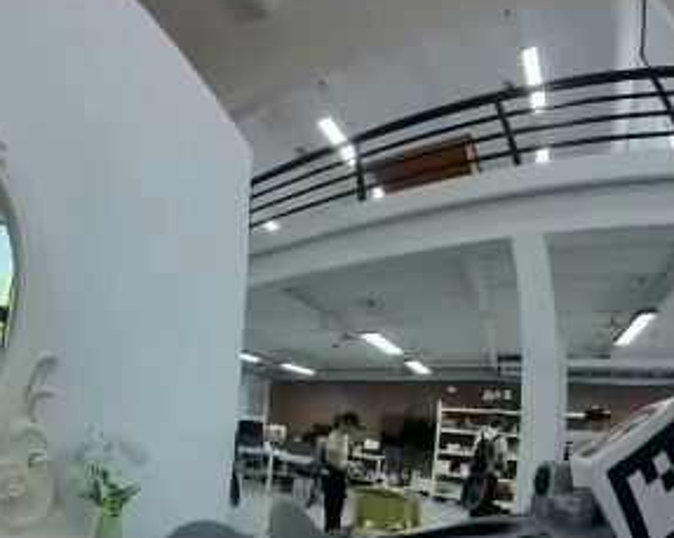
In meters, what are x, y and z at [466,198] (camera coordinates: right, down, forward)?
(0.913, -0.507, 2.771)

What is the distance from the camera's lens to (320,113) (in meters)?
4.86

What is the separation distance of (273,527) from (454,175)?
9.853 feet

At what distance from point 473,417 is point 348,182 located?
4227 millimetres

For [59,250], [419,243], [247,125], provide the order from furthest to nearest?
[247,125]
[419,243]
[59,250]

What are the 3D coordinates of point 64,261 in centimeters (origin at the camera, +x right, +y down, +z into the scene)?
(-46.5, -4.3, 51.7)

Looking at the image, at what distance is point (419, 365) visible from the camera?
18.599 ft

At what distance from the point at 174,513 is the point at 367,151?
141.17 inches

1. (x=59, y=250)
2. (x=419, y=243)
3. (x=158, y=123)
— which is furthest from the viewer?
(x=419, y=243)

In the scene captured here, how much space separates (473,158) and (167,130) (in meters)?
2.84

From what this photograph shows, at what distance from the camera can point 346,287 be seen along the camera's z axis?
372.4cm

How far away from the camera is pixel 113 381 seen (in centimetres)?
55.8

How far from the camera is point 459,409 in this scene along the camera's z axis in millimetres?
5602

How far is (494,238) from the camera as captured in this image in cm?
268.4

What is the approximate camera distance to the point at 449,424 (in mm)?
5631

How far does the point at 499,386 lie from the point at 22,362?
21.613 feet

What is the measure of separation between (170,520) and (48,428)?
0.40m

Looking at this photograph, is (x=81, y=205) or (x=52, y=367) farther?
(x=81, y=205)

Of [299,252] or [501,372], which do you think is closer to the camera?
[299,252]

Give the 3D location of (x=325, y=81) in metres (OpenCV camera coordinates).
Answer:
(-0.017, -2.270, 4.527)

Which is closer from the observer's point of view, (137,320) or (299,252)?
(137,320)

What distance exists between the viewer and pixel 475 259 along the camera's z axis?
304.1 centimetres

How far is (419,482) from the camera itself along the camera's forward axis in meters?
5.13
